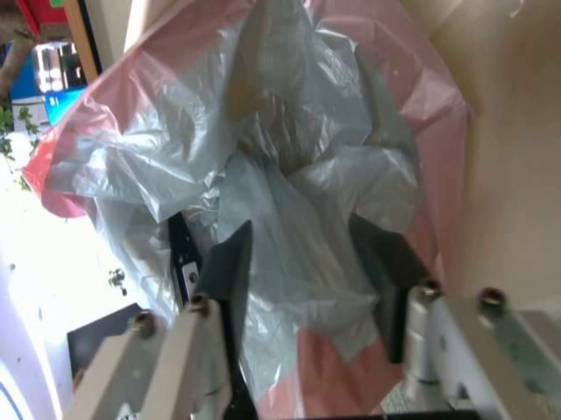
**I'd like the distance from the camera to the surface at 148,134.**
Approximately 13.2 cm.

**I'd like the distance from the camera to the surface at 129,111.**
Approximately 13.0 cm.

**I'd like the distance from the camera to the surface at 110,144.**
Approximately 13.5 cm.

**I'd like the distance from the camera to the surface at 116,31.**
Approximately 33.6 cm.

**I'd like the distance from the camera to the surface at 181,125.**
Approximately 13.4 cm.

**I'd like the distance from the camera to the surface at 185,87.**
Approximately 13.3 cm.

